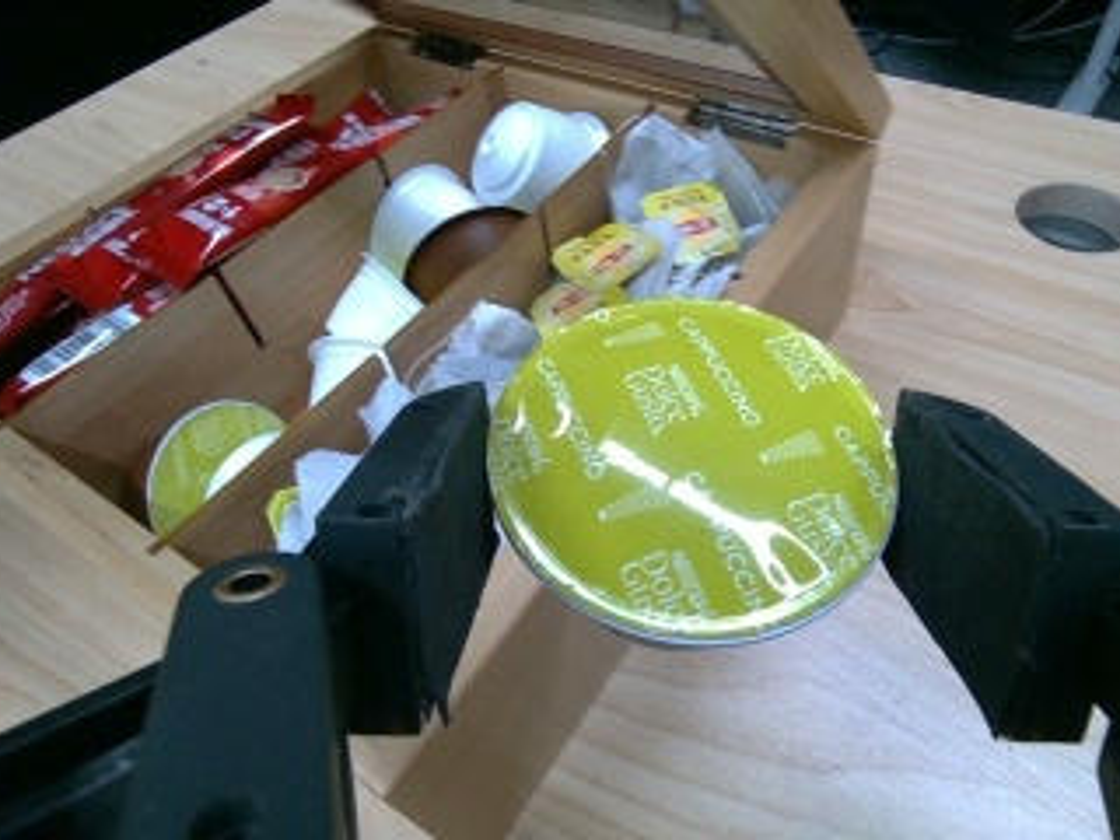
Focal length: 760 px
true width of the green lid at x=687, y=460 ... 1.9 inches
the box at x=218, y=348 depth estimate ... 9.2 inches
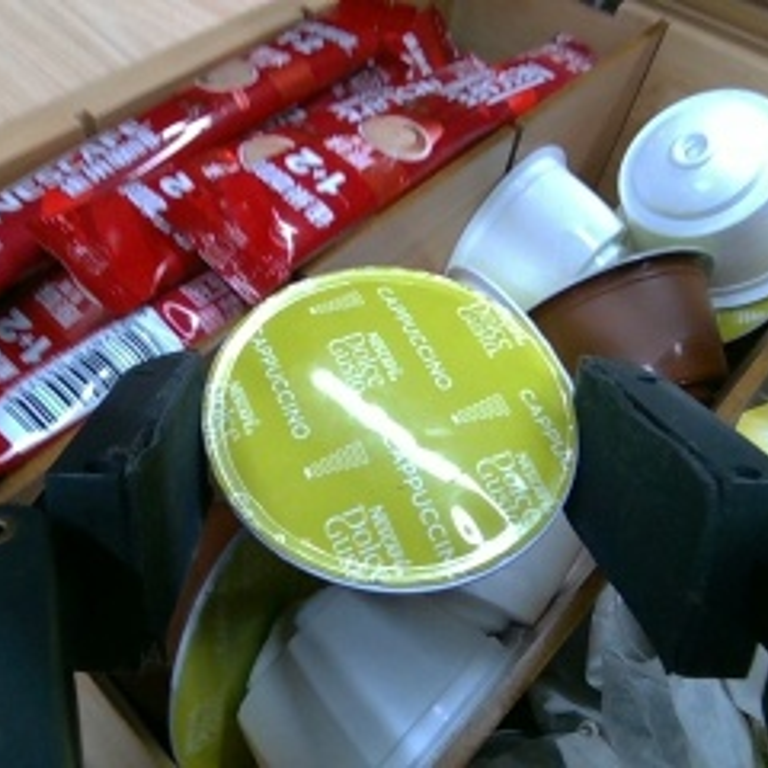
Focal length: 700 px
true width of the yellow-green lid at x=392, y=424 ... 1.8 inches
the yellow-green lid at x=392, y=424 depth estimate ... 3.4 inches
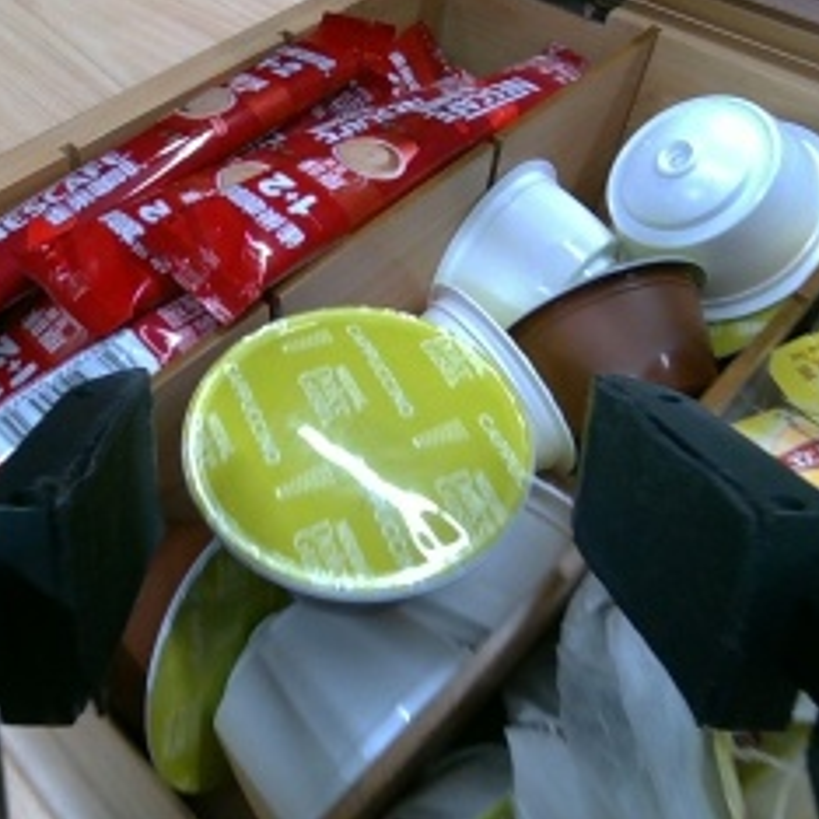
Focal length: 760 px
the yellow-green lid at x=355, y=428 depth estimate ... 4.5 inches
